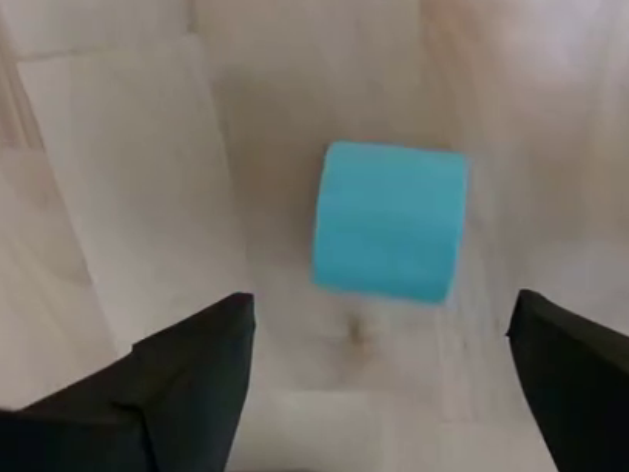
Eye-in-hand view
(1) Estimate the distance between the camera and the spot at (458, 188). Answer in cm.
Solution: 9.8
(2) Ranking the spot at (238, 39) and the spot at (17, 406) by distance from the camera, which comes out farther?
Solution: spot at (17, 406)
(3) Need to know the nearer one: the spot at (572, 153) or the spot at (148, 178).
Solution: spot at (572, 153)
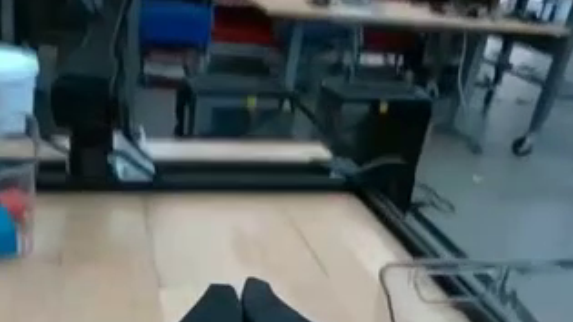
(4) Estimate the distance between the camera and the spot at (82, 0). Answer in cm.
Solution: 42.4
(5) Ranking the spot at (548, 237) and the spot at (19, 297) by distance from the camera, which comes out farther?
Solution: spot at (548, 237)
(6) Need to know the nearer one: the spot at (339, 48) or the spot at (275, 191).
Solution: spot at (275, 191)
